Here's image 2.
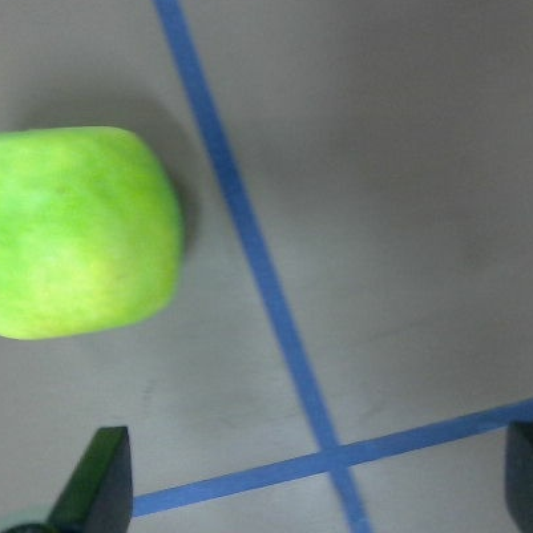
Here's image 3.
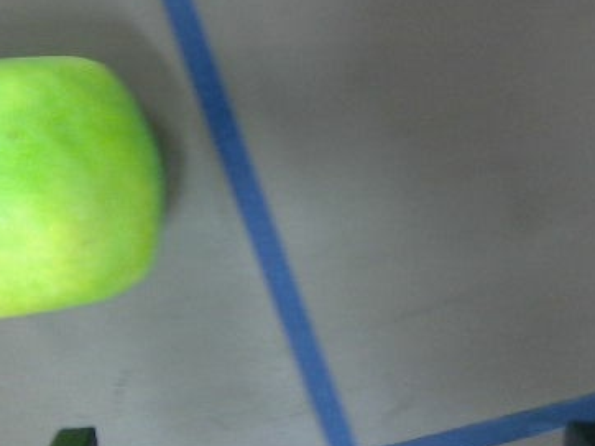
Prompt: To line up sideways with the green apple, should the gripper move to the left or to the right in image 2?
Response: Left

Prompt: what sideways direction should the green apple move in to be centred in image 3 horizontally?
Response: Right

